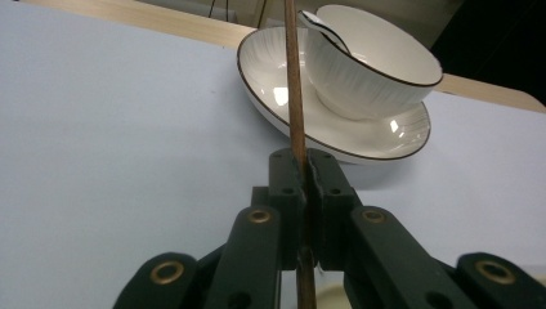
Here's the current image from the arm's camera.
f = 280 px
> The surface at (x=287, y=180) is how far from the surface at (x=218, y=175)?
a. 4.3 inches
b. 2.7 inches
a. 4.3 inches
> Which is further into the scene, the surface at (x=375, y=58) or the surface at (x=164, y=186)?
a. the surface at (x=164, y=186)
b. the surface at (x=375, y=58)
b. the surface at (x=375, y=58)
> Find the depth of the surface at (x=218, y=175).
a. 1.9 inches
b. 3.7 inches
c. 0.9 inches
d. 7.3 inches
d. 7.3 inches
> i need the depth for the surface at (x=424, y=238)
a. 4.9 inches
b. 3.1 inches
c. 12.8 inches
d. 8.0 inches
d. 8.0 inches
